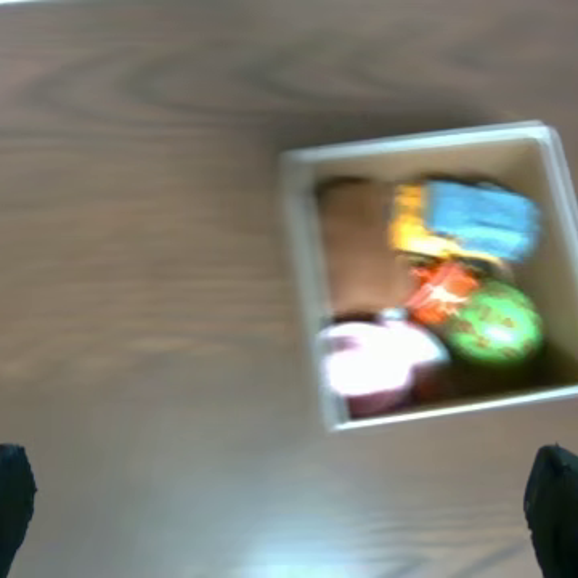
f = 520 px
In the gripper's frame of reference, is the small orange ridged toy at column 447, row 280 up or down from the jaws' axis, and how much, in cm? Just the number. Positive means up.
-9.5

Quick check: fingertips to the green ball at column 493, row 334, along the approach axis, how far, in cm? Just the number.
25.8

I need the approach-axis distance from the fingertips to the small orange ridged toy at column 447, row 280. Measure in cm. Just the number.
28.8

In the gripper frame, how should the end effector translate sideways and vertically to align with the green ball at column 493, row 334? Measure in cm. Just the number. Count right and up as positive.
[+16.4, -12.5]

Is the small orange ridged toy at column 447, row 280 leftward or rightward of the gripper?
right

